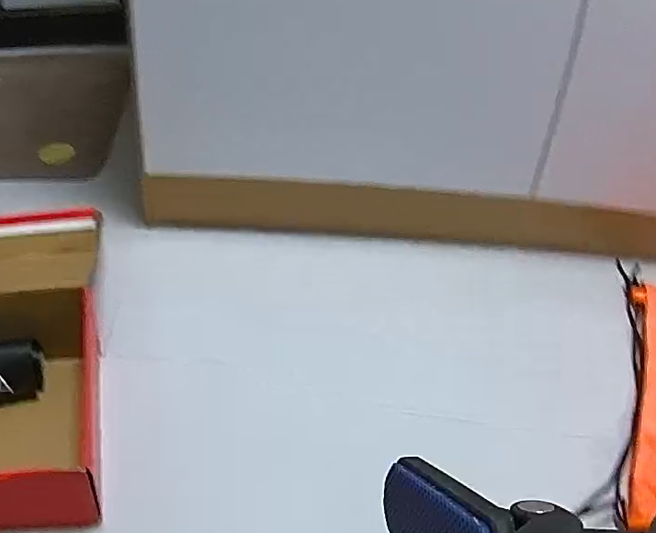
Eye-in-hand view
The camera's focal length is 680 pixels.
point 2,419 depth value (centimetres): 60.3
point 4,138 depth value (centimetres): 96.8
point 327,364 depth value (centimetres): 71.7
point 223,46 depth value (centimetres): 67.9
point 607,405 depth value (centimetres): 72.2
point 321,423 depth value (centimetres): 66.0
